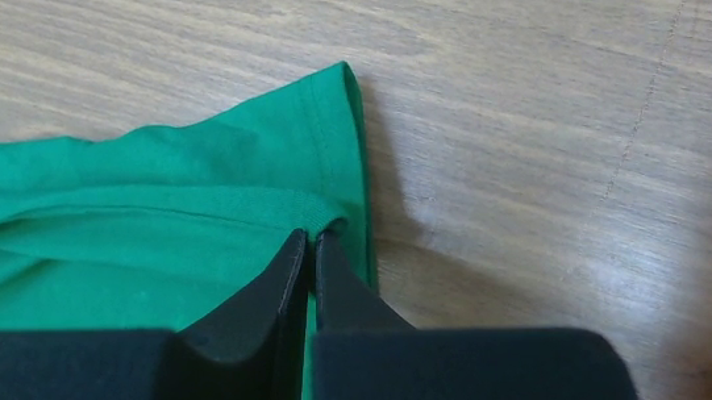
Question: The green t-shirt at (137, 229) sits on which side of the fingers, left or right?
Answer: Left

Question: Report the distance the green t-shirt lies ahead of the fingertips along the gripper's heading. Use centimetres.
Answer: 4.1 centimeters

